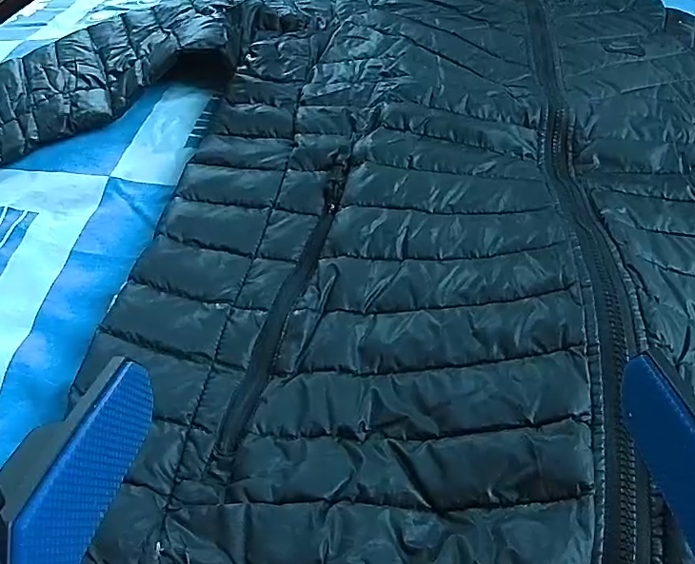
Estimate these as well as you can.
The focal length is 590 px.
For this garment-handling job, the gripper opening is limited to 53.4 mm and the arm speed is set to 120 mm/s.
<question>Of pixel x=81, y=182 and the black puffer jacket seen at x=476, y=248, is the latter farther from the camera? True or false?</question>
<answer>false</answer>
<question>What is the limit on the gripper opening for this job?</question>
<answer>The gripper opening is limited to 53.4 mm.</answer>
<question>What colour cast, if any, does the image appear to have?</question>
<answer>A cool, bluish cast</answer>
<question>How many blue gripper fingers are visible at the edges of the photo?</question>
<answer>Two</answer>
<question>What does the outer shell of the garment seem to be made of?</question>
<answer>It seems to be made of a thin, slightly shiny synthetic fabric, such as nylon or polyester.</answer>
